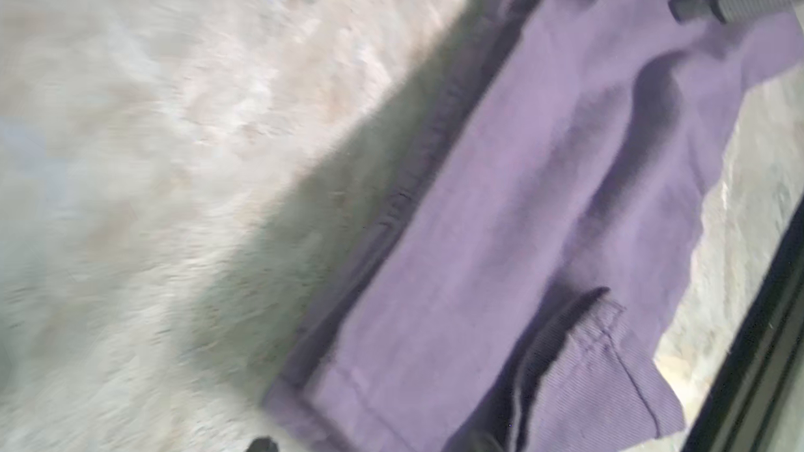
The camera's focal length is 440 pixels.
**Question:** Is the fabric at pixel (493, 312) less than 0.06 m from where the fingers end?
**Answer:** no

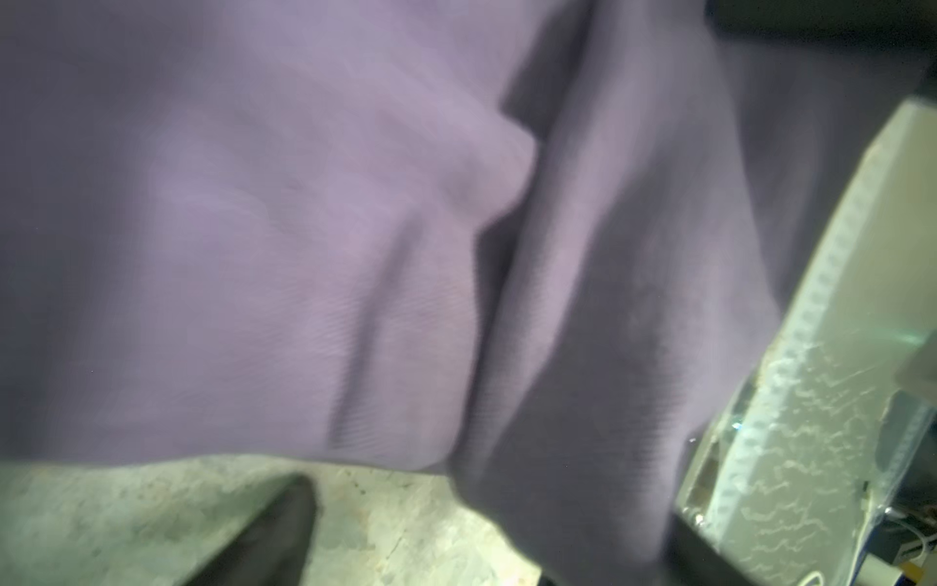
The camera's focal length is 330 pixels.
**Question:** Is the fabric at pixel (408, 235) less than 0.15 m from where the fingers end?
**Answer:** yes

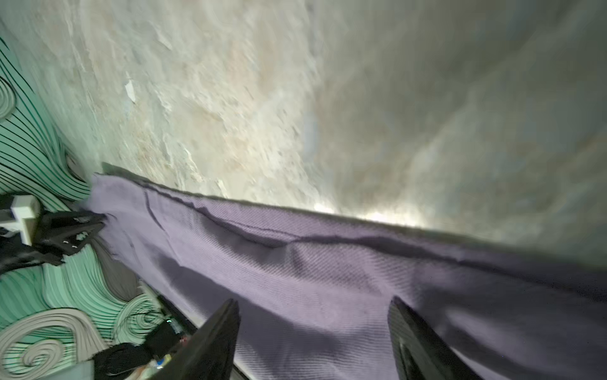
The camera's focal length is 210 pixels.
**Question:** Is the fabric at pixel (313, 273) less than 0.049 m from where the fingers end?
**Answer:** yes

